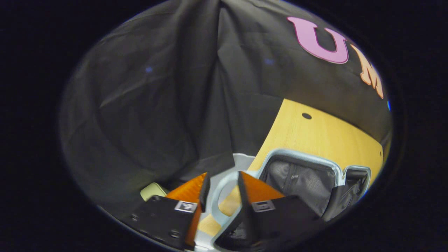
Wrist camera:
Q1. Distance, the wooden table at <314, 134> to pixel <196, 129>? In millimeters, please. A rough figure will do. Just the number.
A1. 636

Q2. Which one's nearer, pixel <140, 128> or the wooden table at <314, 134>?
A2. wooden table at <314, 134>

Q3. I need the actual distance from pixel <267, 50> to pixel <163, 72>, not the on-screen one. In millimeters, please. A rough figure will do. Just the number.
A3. 511

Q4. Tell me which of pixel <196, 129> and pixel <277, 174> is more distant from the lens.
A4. pixel <196, 129>

